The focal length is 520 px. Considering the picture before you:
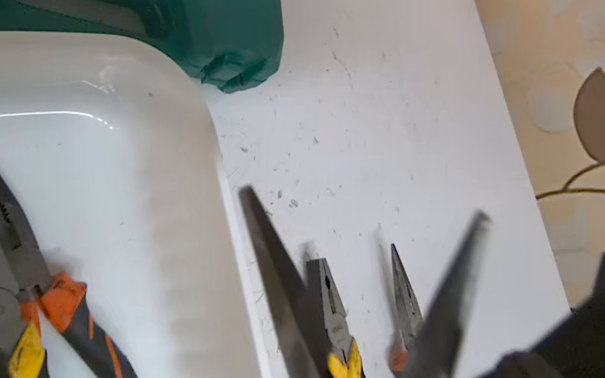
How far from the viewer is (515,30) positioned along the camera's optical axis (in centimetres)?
72.7

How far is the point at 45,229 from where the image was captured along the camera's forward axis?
0.252 meters

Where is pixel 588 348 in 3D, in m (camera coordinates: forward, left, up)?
(0.115, -0.055, -0.028)

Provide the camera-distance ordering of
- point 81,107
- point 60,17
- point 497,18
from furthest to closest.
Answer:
point 497,18, point 81,107, point 60,17

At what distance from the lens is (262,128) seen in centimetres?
36.8

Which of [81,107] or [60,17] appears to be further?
[81,107]

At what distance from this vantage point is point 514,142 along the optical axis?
0.669m

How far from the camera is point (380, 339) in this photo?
1.373 ft

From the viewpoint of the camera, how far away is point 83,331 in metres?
0.248

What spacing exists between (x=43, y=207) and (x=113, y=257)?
0.145 ft

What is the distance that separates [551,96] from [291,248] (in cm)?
50.8

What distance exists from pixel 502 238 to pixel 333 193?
0.865 feet

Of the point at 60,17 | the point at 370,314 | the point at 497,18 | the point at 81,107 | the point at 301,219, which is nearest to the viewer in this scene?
the point at 60,17

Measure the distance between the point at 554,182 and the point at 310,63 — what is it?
0.460 meters

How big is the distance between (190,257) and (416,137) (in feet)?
0.955

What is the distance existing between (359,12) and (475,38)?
0.240 meters

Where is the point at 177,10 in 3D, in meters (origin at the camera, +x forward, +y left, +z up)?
(0.275, 0.071, 0.094)

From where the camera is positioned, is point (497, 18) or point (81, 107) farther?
point (497, 18)

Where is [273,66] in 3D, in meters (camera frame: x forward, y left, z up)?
(0.314, 0.019, 0.072)

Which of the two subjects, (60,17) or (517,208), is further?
(517,208)

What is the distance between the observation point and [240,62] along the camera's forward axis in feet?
0.984

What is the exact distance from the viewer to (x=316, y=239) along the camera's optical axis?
0.390 meters

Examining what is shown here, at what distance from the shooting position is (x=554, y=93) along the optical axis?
0.713 metres
